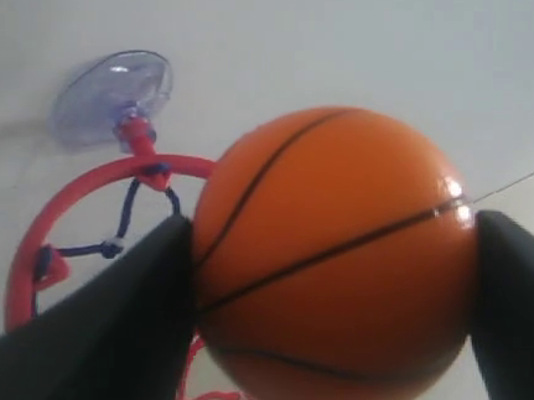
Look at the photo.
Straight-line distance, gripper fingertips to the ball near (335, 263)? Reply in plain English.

The straight-line distance between the gripper tips and the ball near (335, 263) is 21 mm.

